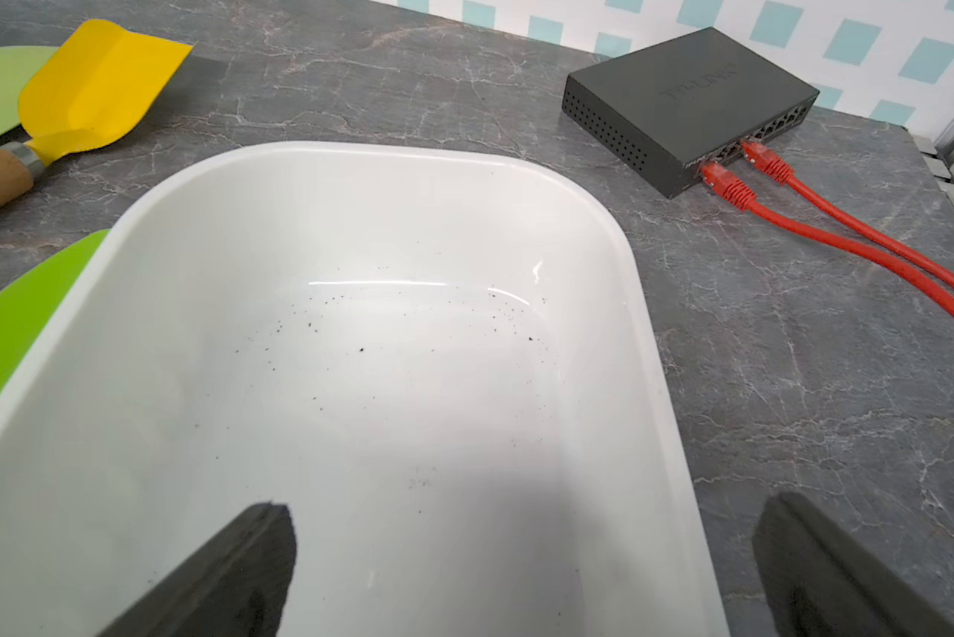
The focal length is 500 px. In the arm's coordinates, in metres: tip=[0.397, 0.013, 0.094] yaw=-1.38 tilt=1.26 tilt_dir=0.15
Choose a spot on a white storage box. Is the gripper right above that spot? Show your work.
White storage box: pixel (350, 333)
Spot straight below the gripper: (491, 635)
Gap right in the picture: about -0.065 m
Gap up in the picture: about 0.095 m
Picture right, in the arm's axes = (cos(yaw), sin(yaw)) = (cos(-1.38), sin(-1.38)) = (0.190, -0.982)
Picture up, in the arm's axes = (-sin(yaw), cos(yaw)) = (0.982, 0.190)
Move = gap right * picture right + gap up * picture up = -0.065 * (0.190, -0.982) + 0.095 * (0.982, 0.190) = (0.081, 0.082) m
New position = tip + move = (0.397, 0.013) + (0.081, 0.082) = (0.478, 0.095) m
Length of the move = sqrt(0.081^2 + 0.082^2) = 0.115 m
Lined up (within 0.02 m)? 0.115 >= 0.02, so no
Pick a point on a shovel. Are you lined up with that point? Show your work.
Shovel: pixel (87, 97)
Spot straight below the gripper: (491, 635)
Gap right in the picture: about -0.239 m
Gap up in the picture: about 0.219 m
Picture right, in the arm's axes = (cos(yaw), sin(yaw)) = (cos(-1.38), sin(-1.38)) = (0.190, -0.982)
Picture up, in the arm's axes = (-sin(yaw), cos(yaw)) = (0.982, 0.190)
Move = gap right * picture right + gap up * picture up = -0.239 * (0.190, -0.982) + 0.219 * (0.982, 0.190) = (0.170, 0.276) m
New position = tip + move = (0.397, 0.013) + (0.170, 0.276) = (0.567, 0.289) m
Length of the move = sqrt(0.170^2 + 0.276^2) = 0.324 m
Lined up (within 0.02 m)? 0.324 >= 0.02, so no
